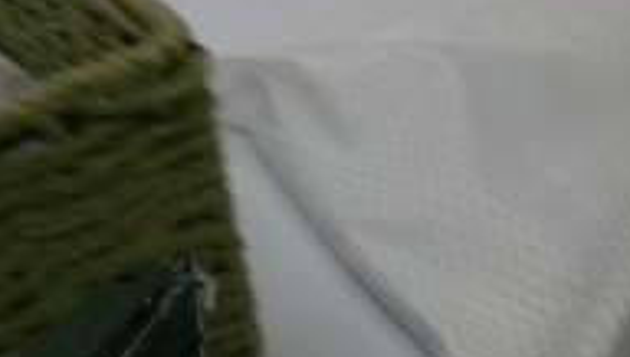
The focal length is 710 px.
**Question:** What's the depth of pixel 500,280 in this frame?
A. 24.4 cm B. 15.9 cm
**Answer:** A

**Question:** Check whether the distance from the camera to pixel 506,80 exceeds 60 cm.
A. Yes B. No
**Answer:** B

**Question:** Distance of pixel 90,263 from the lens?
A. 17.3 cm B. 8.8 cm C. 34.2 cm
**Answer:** A

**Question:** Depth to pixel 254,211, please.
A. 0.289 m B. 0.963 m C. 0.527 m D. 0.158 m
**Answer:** A

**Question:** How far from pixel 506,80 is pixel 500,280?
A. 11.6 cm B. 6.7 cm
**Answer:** A

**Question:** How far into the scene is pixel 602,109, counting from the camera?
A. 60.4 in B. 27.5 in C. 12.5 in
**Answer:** C

